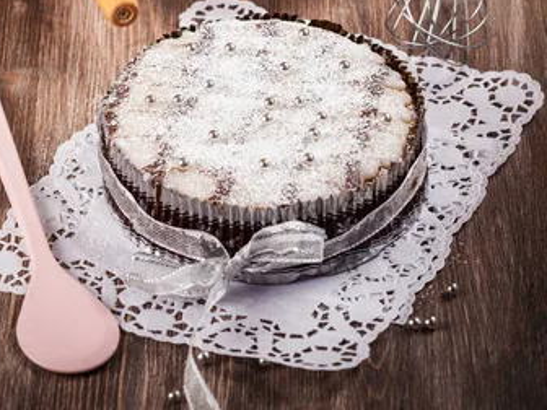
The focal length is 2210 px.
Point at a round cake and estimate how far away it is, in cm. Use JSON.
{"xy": [261, 126], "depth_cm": 109.1}
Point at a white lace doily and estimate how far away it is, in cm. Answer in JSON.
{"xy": [300, 306], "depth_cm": 105.7}
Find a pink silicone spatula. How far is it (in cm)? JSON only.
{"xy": [51, 290], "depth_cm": 105.6}
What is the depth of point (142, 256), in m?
1.075
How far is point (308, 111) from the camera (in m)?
1.098
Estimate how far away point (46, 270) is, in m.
1.064
